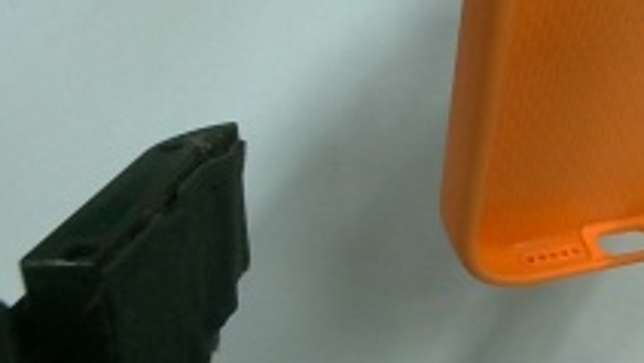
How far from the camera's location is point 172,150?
93 mm

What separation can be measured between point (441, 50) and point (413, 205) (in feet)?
0.204

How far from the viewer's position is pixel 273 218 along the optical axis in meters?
0.220

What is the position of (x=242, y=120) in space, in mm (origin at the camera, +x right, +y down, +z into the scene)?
(-27, -22, 239)

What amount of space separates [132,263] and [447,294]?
0.140 metres

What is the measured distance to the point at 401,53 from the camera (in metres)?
0.239

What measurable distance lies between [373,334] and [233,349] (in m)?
0.041

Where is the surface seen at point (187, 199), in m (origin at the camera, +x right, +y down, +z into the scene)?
(-0.015, 0.002, 0.083)

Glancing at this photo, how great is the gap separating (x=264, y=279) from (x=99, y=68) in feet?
0.356

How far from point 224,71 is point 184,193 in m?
0.173

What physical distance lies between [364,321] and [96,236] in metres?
0.136

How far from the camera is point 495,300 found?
0.194m

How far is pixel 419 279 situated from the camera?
202 mm

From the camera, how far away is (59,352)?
72mm

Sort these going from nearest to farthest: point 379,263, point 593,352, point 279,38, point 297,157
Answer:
point 593,352 < point 379,263 < point 297,157 < point 279,38

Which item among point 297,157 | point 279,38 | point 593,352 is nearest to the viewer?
point 593,352

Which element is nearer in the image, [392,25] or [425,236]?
[425,236]

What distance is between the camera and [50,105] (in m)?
0.258

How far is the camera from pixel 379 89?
0.234 metres

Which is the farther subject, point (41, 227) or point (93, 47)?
point (93, 47)

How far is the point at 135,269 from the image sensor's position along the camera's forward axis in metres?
0.073

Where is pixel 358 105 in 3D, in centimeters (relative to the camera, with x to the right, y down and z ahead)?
(1.3, -2.7, 23.3)
